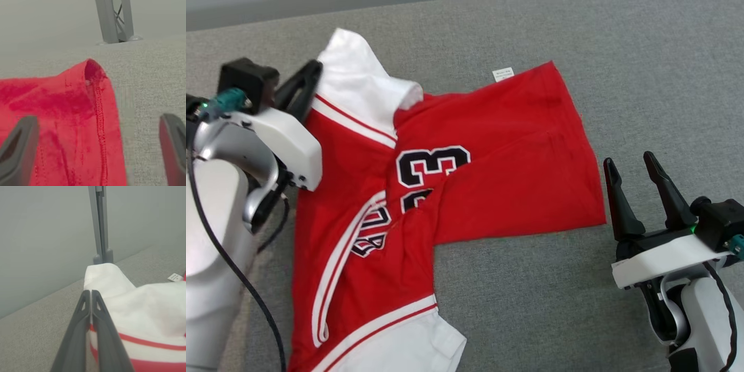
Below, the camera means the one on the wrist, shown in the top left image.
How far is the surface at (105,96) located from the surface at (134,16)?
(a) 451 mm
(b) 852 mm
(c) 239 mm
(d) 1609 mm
a
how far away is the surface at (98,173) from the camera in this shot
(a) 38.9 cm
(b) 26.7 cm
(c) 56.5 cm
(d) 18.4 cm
d
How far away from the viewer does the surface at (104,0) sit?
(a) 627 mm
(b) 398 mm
a
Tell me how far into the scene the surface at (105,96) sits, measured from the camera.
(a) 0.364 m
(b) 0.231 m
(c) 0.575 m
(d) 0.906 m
b
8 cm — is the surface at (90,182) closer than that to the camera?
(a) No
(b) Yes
a
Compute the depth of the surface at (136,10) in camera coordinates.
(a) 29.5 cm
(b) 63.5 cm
b
